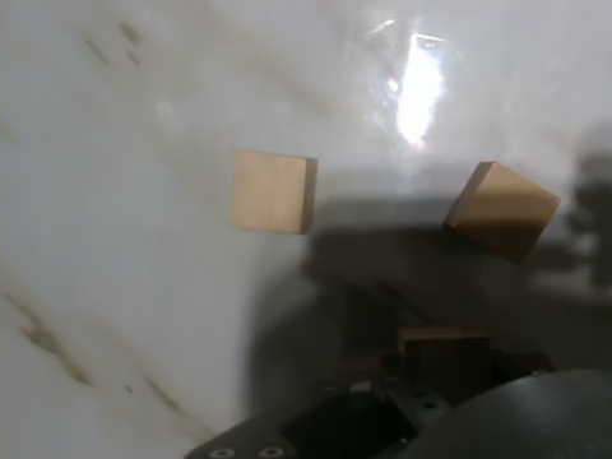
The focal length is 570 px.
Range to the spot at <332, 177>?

253 millimetres

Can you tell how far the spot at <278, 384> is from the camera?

268 millimetres

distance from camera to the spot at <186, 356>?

271 millimetres

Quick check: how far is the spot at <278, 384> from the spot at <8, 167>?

156 millimetres

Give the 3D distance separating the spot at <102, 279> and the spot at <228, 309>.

59 millimetres

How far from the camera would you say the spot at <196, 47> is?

253 millimetres

